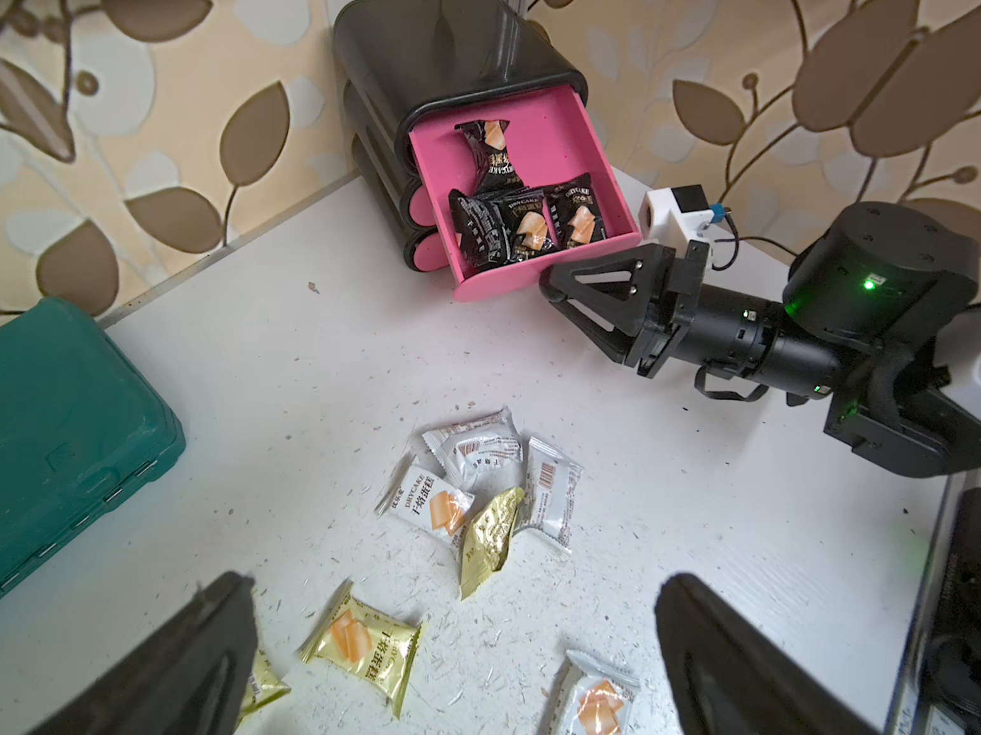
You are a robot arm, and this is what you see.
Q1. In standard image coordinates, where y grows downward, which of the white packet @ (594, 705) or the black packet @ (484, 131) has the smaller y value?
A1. the black packet

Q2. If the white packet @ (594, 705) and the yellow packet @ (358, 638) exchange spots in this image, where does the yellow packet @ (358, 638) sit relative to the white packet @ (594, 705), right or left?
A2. right

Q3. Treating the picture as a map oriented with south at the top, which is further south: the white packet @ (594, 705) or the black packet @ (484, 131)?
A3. the black packet

